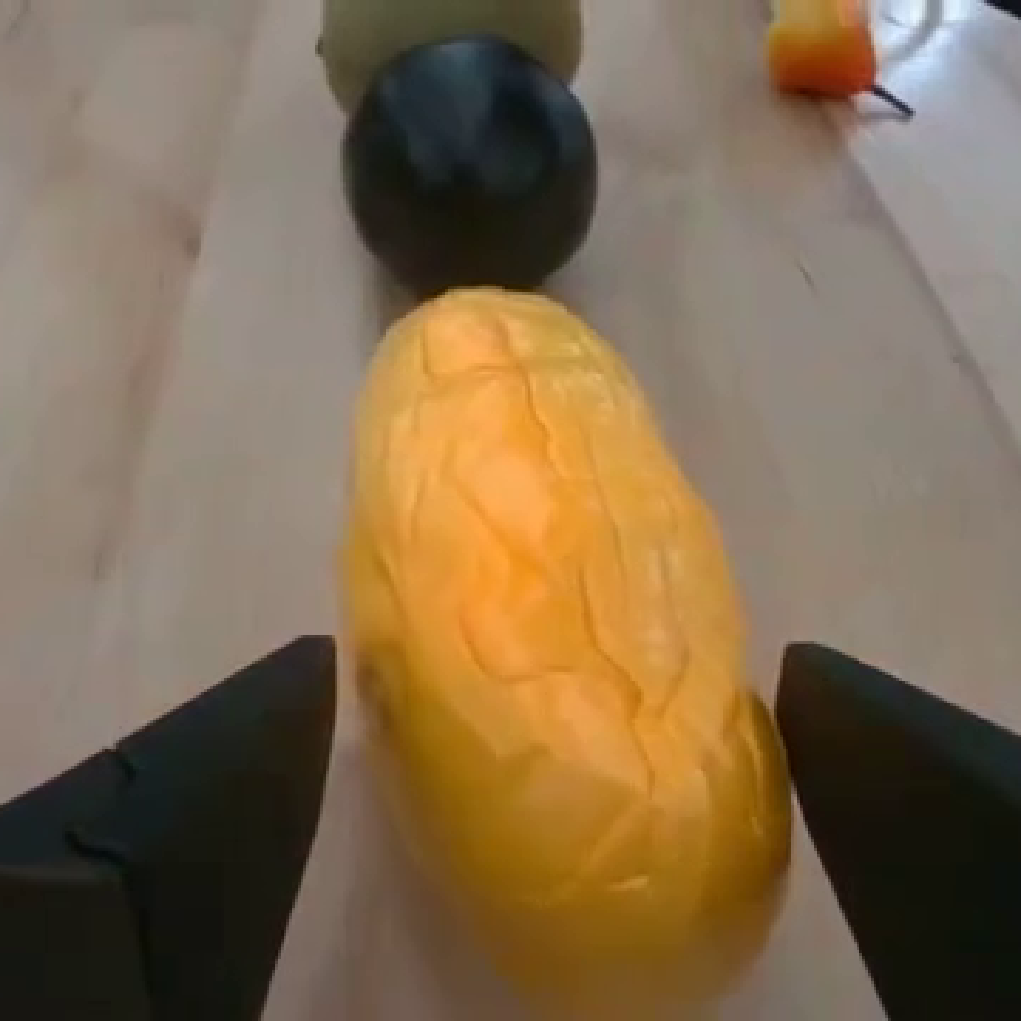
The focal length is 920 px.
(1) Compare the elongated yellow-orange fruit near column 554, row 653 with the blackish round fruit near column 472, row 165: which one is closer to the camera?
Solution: The elongated yellow-orange fruit.
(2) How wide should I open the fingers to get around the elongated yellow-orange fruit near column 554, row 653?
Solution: My estimate is 4.5 centimetres.
